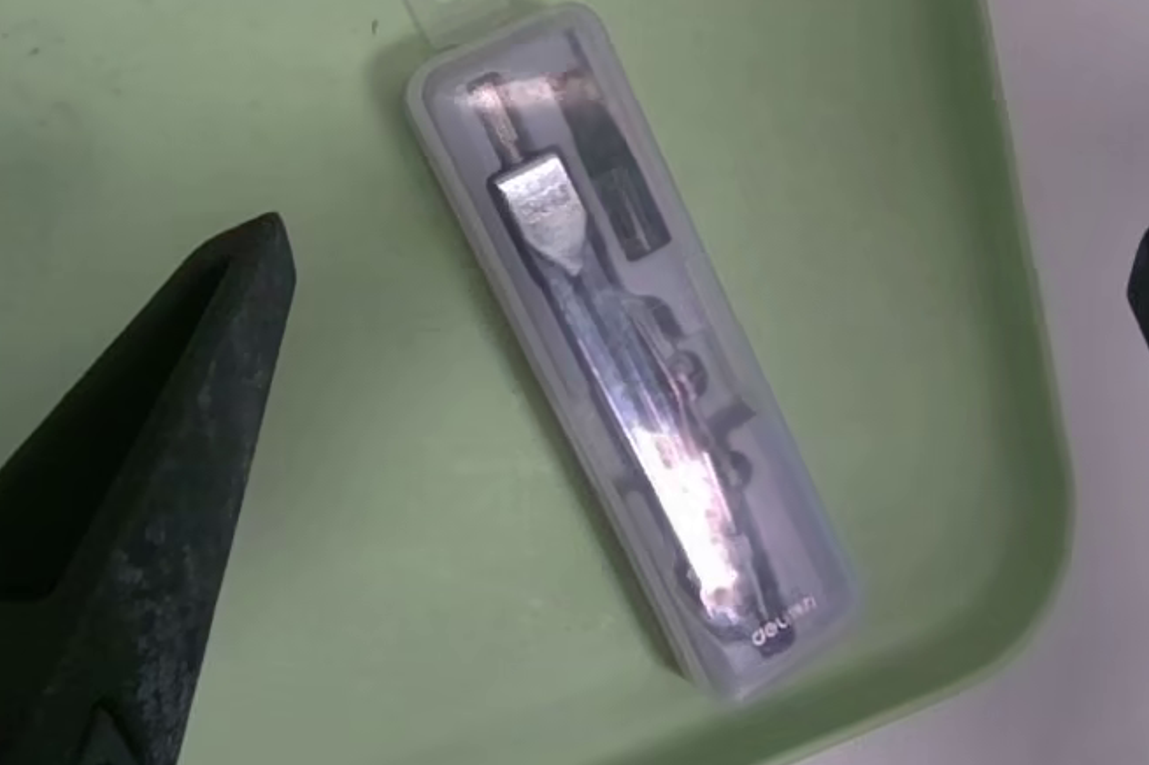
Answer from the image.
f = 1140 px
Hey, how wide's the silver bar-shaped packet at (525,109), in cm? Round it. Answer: The silver bar-shaped packet at (525,109): about 4 centimeters.
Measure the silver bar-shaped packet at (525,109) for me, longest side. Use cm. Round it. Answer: My estimate is 12 centimeters.
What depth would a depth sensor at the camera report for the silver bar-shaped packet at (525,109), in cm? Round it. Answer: Depth: 19 centimeters.
